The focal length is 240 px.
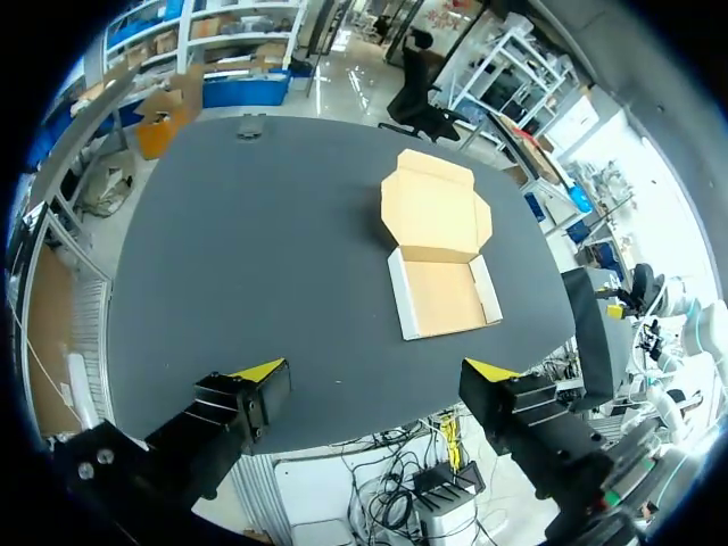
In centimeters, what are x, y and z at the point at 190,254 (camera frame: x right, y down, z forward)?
(-28.5, -4.2, 29.0)

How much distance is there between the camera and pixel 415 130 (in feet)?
5.652

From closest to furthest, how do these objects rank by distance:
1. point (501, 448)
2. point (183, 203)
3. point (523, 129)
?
1. point (501, 448)
2. point (183, 203)
3. point (523, 129)

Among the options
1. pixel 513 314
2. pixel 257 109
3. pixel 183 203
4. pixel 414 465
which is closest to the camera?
pixel 183 203

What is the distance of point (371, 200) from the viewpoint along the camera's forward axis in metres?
0.458

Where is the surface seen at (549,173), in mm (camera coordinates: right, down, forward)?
(1119, -690, 1111)

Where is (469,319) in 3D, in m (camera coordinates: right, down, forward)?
(0.180, 0.072, 0.430)

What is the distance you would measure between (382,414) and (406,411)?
39mm

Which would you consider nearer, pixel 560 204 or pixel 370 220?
pixel 370 220

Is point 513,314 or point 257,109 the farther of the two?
point 257,109

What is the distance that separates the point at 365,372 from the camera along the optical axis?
0.325 meters

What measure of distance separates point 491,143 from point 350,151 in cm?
361.9

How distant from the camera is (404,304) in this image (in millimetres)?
364

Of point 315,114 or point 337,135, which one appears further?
point 315,114

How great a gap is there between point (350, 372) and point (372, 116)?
2479mm

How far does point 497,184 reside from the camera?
0.729m

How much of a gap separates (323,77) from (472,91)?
1852 mm

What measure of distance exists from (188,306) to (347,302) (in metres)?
0.242

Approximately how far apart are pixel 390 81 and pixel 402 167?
3756 mm

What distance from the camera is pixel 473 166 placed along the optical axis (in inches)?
28.19

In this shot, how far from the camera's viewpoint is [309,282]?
0.348 m

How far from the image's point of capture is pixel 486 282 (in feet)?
1.463

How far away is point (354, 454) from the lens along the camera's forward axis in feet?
2.671
